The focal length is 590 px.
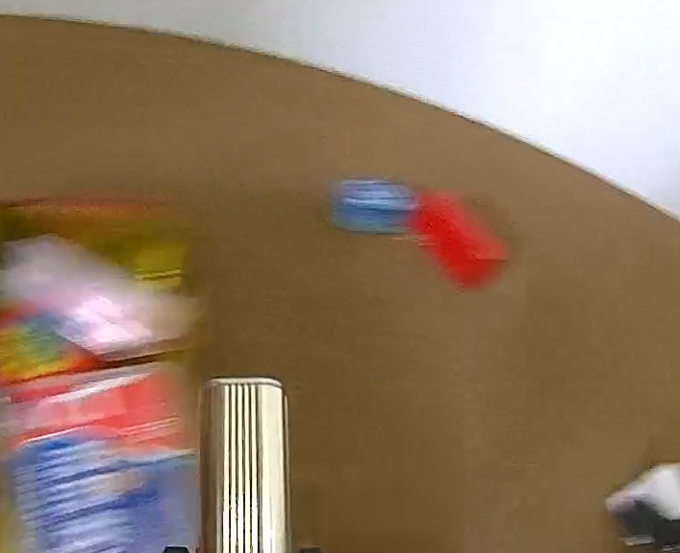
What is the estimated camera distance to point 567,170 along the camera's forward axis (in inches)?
18.46

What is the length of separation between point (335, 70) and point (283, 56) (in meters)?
0.047

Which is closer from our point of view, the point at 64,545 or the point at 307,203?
the point at 64,545

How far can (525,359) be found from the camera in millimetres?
314

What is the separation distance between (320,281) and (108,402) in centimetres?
13.8

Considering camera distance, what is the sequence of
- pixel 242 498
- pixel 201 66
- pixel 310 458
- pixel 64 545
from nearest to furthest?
pixel 242 498 < pixel 64 545 < pixel 310 458 < pixel 201 66

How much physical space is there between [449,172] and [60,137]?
0.261 meters

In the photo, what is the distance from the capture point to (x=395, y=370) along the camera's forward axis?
28.5 cm

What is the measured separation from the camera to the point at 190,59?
0.435 meters

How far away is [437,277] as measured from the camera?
0.337 m

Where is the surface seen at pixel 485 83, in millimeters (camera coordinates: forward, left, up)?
(499, -131, 174)

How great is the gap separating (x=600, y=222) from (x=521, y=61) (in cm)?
15.6

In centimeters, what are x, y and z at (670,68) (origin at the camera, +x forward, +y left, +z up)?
(44.9, -29.8, 19.8)

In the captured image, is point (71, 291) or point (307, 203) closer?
point (71, 291)

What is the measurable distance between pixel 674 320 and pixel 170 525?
368 millimetres

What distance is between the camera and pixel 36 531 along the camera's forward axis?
166 mm

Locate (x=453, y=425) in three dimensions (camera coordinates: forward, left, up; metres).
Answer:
(0.273, -0.055, -0.069)

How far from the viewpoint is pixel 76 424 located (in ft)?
0.639

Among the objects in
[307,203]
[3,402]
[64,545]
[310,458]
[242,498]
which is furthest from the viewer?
[307,203]

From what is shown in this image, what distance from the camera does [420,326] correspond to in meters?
0.309

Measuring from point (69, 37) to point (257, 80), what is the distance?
0.169 meters

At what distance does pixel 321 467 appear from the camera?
0.789ft

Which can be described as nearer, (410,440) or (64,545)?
(64,545)
